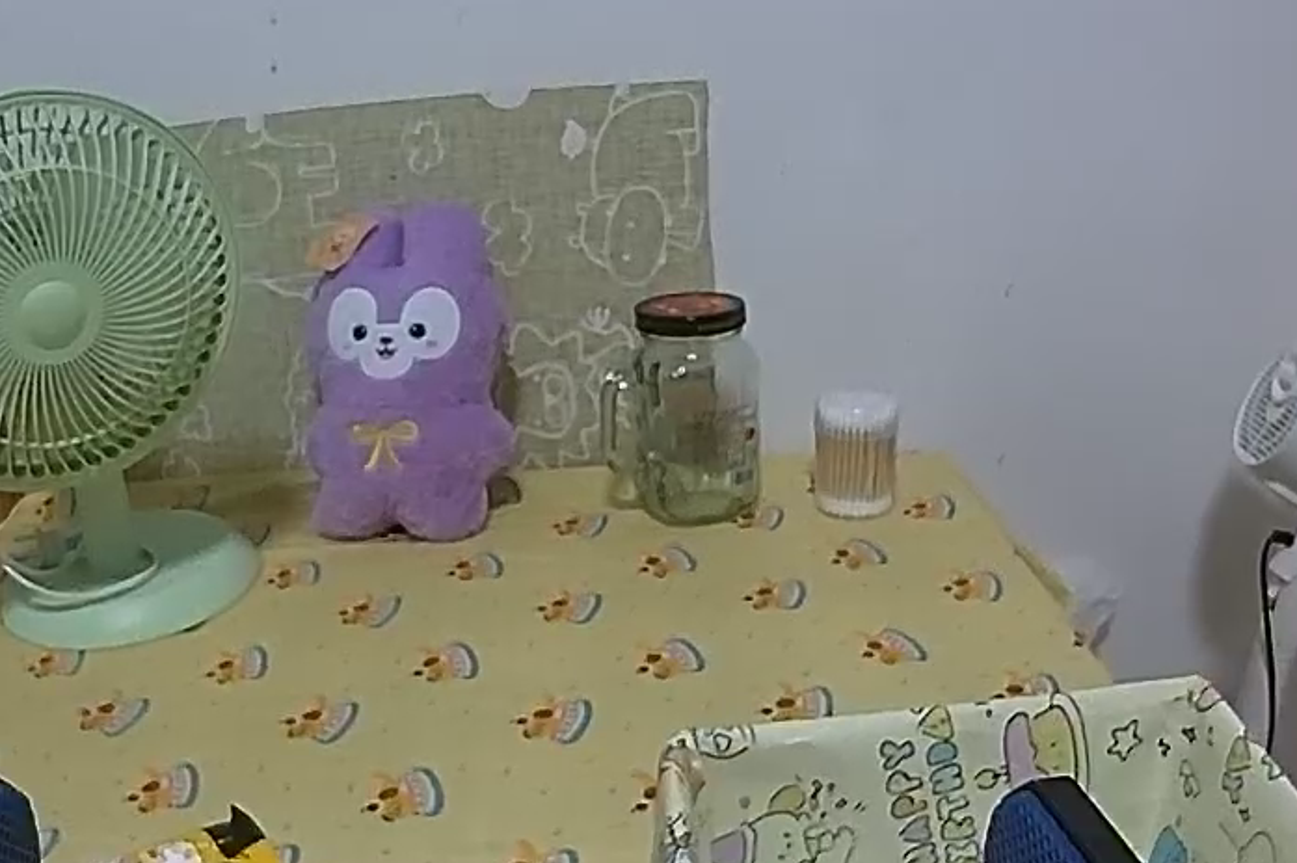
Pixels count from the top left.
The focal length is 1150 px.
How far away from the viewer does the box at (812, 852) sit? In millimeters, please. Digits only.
358
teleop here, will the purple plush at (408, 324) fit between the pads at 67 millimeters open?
Nope
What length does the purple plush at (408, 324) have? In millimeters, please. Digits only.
225
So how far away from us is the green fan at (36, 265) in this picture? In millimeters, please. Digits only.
536
